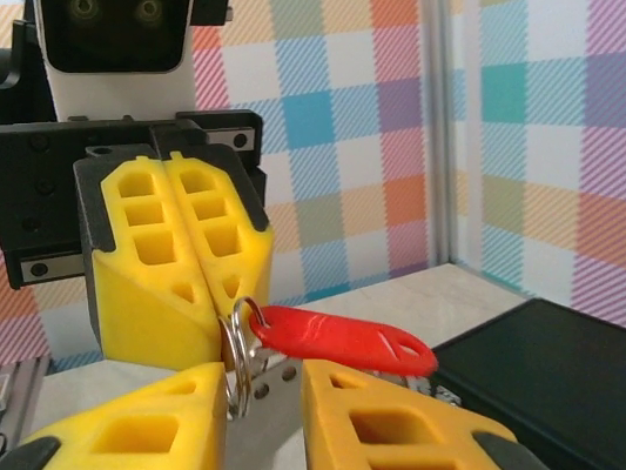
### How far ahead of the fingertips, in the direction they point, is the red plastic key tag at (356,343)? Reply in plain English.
About 0.6 in.

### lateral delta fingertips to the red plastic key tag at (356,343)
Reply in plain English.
From here, 0.9 in to the right.

